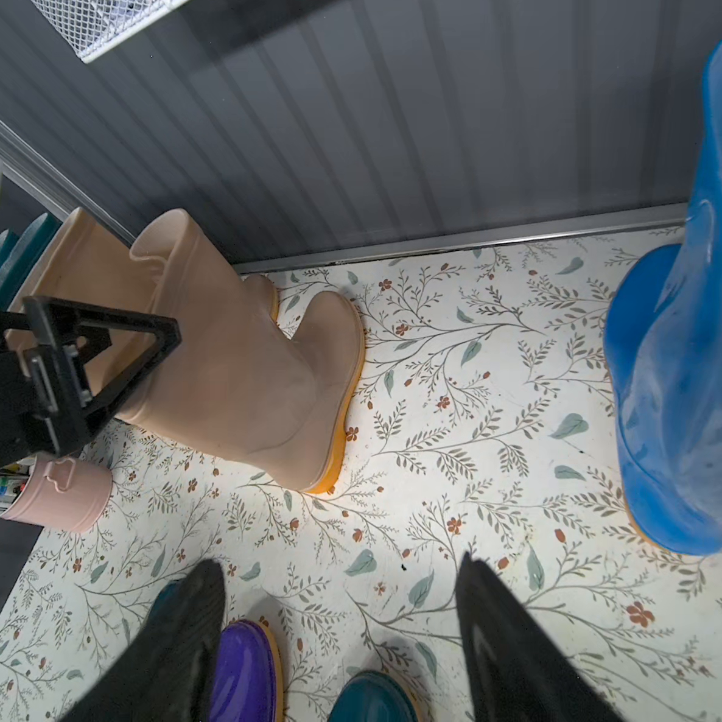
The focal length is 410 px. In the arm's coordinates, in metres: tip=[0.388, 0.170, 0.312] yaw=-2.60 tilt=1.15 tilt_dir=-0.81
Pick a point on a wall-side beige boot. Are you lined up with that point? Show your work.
Wall-side beige boot: pixel (248, 393)
Spot straight below the gripper: (521, 645)
Error right in the picture ~ -0.162 m
Error up in the picture ~ 0.162 m
Picture right, in the arm's axes = (cos(yaw), sin(yaw)) = (cos(-2.60), sin(-2.60)) = (-0.857, -0.516)
Picture up, in the arm's axes = (-sin(yaw), cos(yaw)) = (0.516, -0.857)
Move = error right * picture right + error up * picture up = -0.162 * (-0.857, -0.516) + 0.162 * (0.516, -0.857) = (0.222, -0.055) m
Goal = tip + move = (0.388, 0.170) + (0.222, -0.055) = (0.610, 0.115) m
Distance to move = sqrt(0.222**2 + (-0.055)**2) = 0.229 m
Lined up (within 0.02 m)? 0.229 >= 0.02, so no
